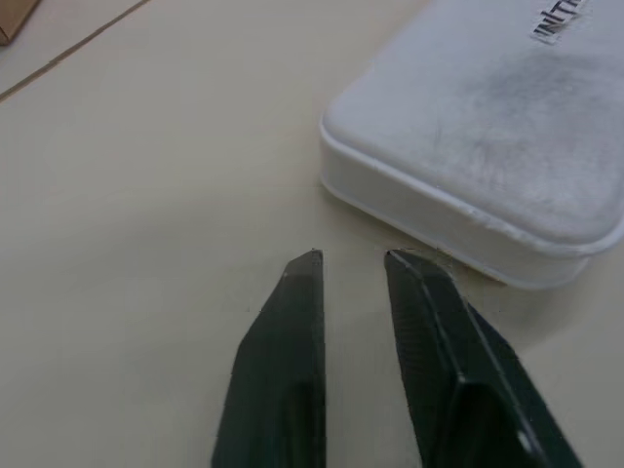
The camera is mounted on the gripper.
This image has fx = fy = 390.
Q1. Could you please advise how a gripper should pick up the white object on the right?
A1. Please grip it gently by opposite sides, if the jaws open wide enough, and keep it level while lifting.

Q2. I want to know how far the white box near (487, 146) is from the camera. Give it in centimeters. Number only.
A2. 9.4

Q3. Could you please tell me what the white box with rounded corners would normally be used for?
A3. It would normally be used for storing small items.

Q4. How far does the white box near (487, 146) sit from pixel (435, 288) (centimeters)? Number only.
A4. 4.4

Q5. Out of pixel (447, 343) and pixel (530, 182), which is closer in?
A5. pixel (447, 343)

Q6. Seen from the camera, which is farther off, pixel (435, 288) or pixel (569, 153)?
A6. pixel (569, 153)

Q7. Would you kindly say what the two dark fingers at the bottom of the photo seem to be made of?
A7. Black or dark grey plastic

